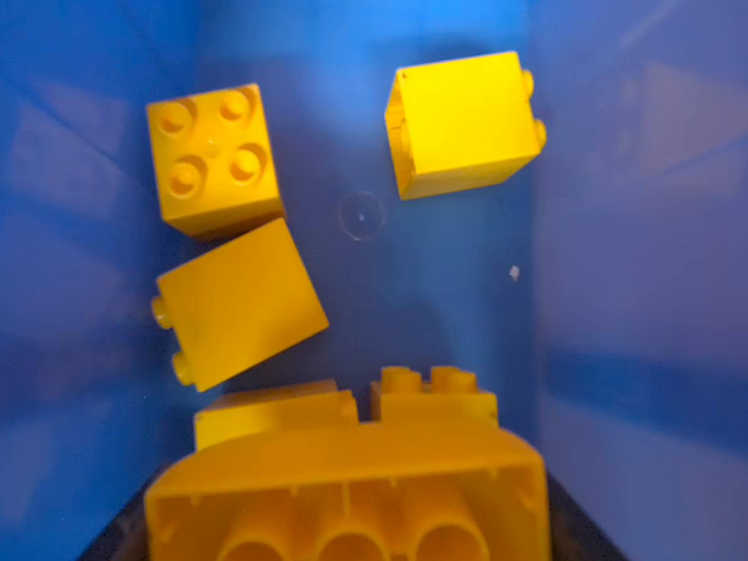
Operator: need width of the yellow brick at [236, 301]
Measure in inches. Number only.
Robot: 1.5
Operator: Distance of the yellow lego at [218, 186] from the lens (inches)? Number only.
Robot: 5.0
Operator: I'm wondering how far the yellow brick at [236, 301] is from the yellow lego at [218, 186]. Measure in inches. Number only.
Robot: 1.2
